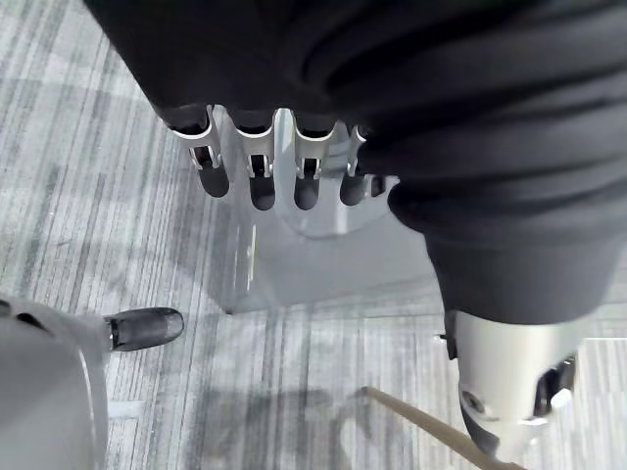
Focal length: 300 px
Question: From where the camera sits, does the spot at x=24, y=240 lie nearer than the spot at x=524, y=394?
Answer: Nope

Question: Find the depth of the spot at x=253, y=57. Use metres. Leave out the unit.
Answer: 0.062

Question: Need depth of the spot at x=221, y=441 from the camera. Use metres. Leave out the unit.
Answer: 0.529

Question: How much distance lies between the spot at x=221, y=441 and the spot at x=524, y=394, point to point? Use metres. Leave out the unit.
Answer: 0.603

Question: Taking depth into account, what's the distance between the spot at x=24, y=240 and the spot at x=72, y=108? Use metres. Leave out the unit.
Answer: 0.245

